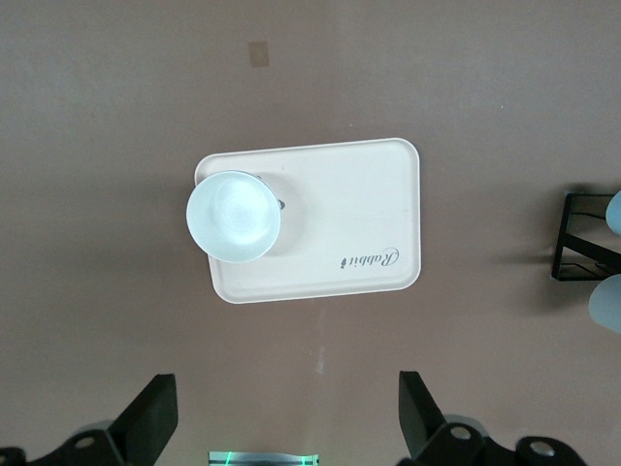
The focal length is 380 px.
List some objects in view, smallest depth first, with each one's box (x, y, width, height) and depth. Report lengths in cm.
- black metal rack: [552, 193, 69, 89]; 46.2 cm
- light blue bowl: [186, 171, 94, 92]; 51.9 cm
- white plastic tray: [195, 138, 226, 166]; 53.8 cm

